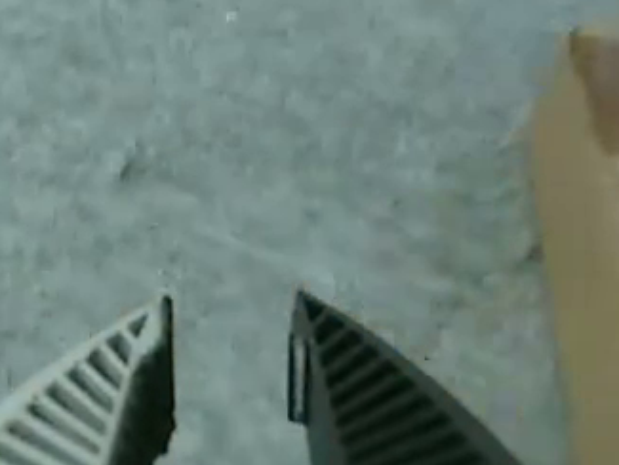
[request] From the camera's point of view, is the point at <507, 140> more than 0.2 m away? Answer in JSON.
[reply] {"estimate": true}
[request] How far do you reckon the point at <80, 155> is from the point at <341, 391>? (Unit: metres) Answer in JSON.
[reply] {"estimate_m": 0.229}
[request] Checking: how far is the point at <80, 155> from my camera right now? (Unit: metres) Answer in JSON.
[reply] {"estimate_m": 0.316}
